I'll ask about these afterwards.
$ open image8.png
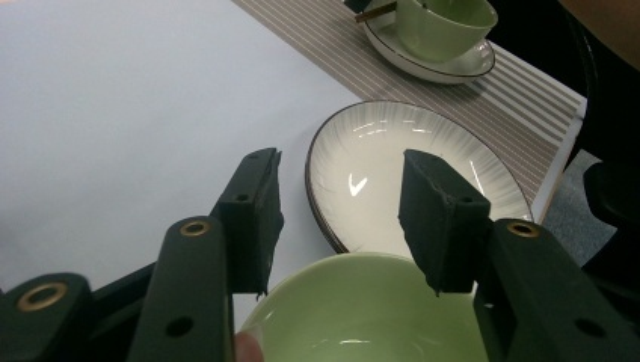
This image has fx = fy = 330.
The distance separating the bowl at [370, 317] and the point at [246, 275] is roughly 9.8 cm.
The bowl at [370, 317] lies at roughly 15.9 cm from the camera.
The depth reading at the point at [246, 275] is 8.2 cm.
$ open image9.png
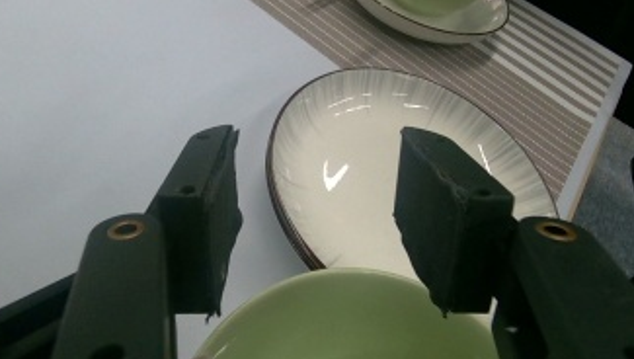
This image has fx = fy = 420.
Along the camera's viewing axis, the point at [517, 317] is 7.3 cm out.
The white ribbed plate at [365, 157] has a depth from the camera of 28.7 cm.
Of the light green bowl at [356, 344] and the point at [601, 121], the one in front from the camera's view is the light green bowl at [356, 344].
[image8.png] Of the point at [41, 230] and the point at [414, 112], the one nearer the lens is the point at [41, 230].
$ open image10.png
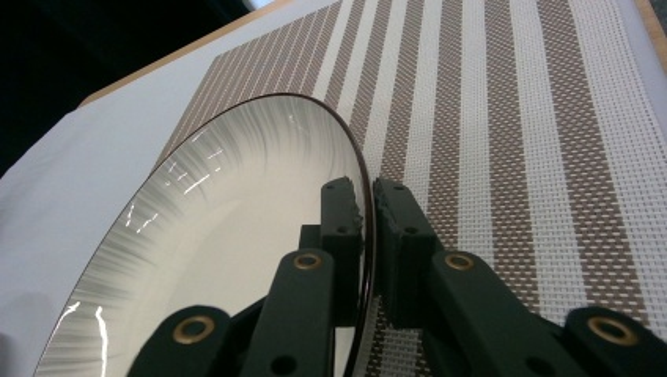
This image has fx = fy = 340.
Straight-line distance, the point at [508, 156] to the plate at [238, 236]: 13.2 cm.
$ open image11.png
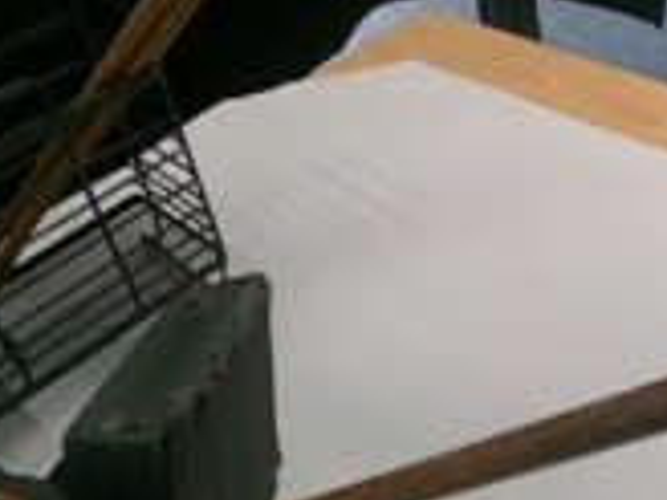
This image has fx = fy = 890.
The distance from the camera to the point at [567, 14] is 194.4 cm.
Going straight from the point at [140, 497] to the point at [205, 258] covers 39.0 cm.
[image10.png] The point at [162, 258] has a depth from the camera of 19.2 cm.
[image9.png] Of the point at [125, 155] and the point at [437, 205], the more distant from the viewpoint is the point at [125, 155].
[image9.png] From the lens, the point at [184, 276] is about 8.0 cm away.
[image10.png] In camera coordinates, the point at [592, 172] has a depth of 10.9 cm.
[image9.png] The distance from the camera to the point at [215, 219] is 8.2 cm.
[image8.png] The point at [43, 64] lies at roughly 27.8 cm from the camera.
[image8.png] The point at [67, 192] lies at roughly 21.9 cm from the camera.
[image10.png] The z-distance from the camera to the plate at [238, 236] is 18.0 cm.
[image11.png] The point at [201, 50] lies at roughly 140.6 cm from the camera.
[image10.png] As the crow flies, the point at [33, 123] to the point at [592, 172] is 150.1 cm.
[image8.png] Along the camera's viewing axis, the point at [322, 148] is 25.5 cm out.
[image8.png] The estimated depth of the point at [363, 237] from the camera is 23.8 cm.
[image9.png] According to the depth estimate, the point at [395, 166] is 29.1 cm from the camera.
